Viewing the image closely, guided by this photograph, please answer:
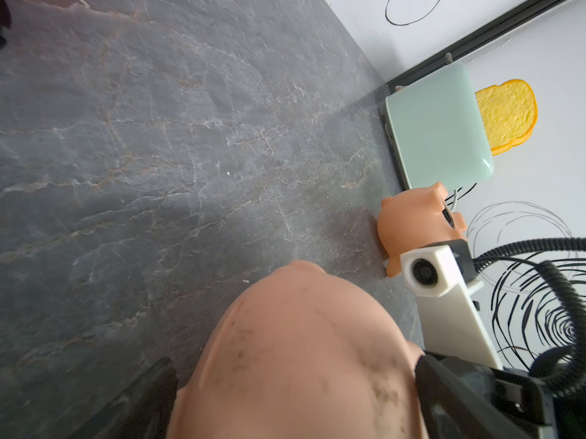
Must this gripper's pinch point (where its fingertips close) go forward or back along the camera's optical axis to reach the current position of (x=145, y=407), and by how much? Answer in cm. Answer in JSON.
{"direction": "back", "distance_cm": 2.0}

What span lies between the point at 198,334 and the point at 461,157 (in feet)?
1.749

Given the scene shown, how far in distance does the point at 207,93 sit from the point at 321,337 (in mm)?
168

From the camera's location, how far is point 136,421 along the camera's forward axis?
7.1 cm

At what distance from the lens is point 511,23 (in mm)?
577

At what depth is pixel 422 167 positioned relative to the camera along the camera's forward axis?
511 mm

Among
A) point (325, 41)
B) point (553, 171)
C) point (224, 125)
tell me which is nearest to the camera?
point (224, 125)

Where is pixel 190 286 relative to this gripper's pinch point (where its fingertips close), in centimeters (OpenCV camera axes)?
(-5.7, -1.7, 4.1)

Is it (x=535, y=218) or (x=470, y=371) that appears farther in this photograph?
(x=535, y=218)

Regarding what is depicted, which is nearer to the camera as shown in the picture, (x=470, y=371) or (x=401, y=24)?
(x=470, y=371)

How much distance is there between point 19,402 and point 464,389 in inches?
5.62

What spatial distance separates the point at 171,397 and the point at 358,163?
0.353m

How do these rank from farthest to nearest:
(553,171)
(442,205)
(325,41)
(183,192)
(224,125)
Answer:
(553,171), (325,41), (442,205), (224,125), (183,192)

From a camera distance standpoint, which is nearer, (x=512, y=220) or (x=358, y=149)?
(x=358, y=149)

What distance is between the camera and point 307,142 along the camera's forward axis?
0.273 meters

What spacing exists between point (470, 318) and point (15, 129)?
0.867 feet

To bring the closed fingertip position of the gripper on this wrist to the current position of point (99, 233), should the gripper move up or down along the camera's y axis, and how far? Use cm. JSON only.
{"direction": "up", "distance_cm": 4.6}

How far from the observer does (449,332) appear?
18.4 cm

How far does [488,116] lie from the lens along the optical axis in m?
0.463

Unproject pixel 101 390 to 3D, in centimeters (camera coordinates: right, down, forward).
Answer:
(-7.7, 6.4, 9.8)

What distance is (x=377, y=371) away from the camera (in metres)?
0.083

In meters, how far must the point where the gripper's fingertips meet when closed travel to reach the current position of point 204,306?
0.067

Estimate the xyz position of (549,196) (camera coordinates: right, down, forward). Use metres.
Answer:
(0.574, -0.048, 0.548)

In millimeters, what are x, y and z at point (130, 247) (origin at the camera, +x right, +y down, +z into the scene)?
(-78, 13, 117)

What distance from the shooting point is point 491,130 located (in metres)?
0.465

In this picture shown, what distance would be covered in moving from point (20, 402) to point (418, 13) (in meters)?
0.759

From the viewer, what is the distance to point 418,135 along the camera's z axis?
50.4 centimetres
